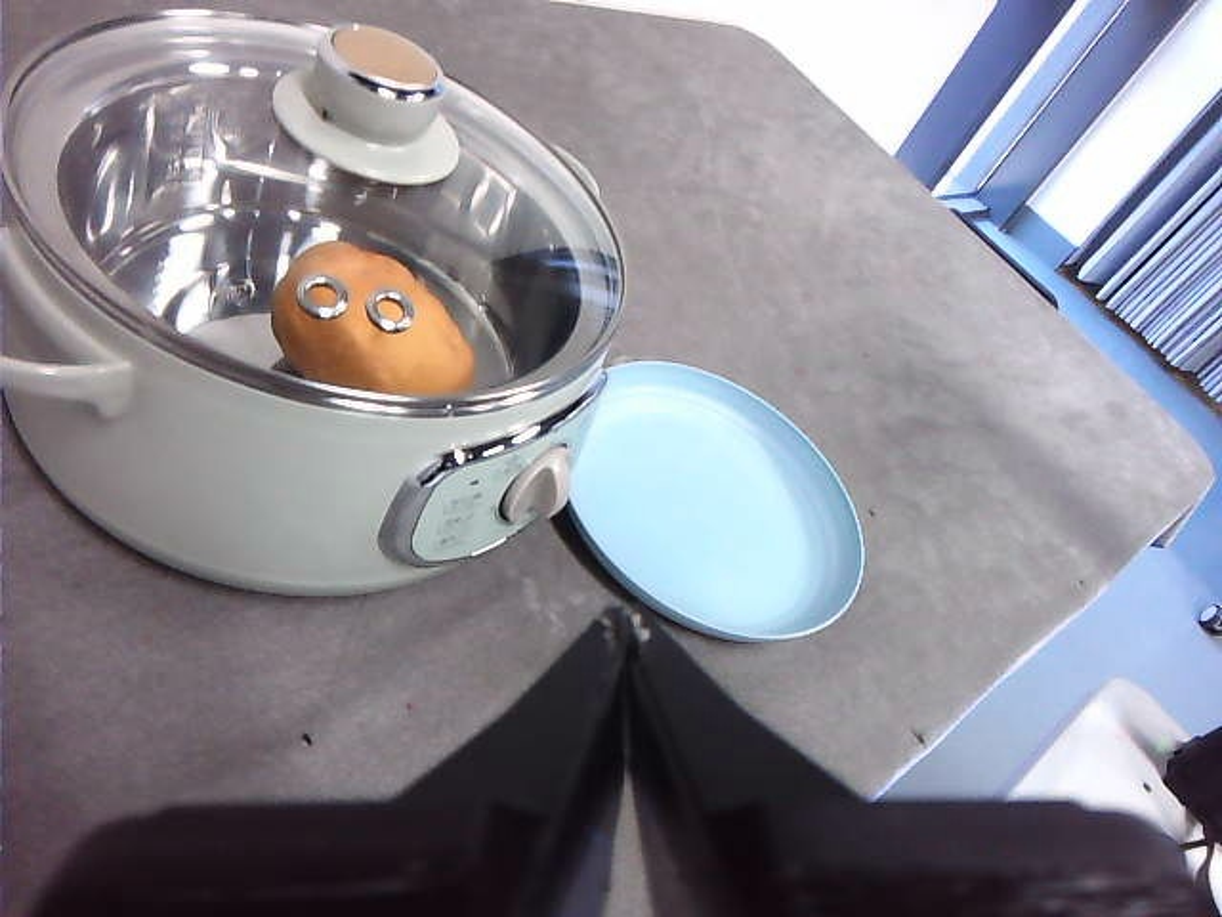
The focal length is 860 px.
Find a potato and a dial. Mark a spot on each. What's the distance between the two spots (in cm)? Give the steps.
Potato: at (367, 321), depth ~ 35.5 cm
Dial: at (537, 490), depth ~ 35.9 cm
Gap across the image ~ 9.8 cm
Depth gap = 35.9 - 35.5 = 0.4 cm
Straight-line distance = sqrt(gap across the image**2 + depth gap**2) = sqrt(9.8**2 + 0.4**2) = 9.8 cm
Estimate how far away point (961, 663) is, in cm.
52.3
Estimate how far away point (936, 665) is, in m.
0.513
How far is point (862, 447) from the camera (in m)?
0.633
